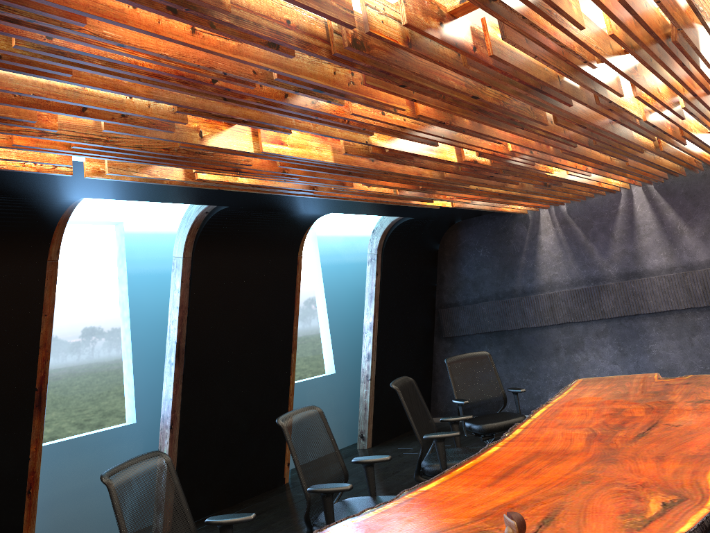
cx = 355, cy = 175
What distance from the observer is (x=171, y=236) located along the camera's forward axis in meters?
7.58

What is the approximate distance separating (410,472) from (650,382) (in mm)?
2894

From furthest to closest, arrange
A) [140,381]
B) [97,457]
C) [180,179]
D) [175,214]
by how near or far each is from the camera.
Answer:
[175,214] > [140,381] > [97,457] > [180,179]

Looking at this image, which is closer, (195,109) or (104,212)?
(195,109)

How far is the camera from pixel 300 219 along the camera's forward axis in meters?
7.14

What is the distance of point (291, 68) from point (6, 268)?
3.48m

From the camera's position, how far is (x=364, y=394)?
8694 mm

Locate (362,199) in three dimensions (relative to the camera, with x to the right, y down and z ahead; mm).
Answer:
(73, 243, 6085)

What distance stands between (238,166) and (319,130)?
0.77 meters

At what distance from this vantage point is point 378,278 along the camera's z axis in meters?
8.80

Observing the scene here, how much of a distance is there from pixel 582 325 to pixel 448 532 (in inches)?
255

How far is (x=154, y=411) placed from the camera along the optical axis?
6817mm

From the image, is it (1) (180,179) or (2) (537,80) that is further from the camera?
(1) (180,179)

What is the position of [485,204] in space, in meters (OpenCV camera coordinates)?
(1.65, 0.37, 7.66)

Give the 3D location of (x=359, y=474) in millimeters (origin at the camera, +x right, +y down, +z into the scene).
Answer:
(53, 3542, 7207)

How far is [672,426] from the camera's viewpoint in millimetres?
3873

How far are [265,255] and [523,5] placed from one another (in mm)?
5041

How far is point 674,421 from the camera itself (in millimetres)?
3991

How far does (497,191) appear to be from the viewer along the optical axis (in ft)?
22.6

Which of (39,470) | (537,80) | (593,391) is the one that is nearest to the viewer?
(537,80)

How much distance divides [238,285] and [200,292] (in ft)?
1.71

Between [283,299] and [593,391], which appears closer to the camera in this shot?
[593,391]

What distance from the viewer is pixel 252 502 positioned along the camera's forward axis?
6.71 meters
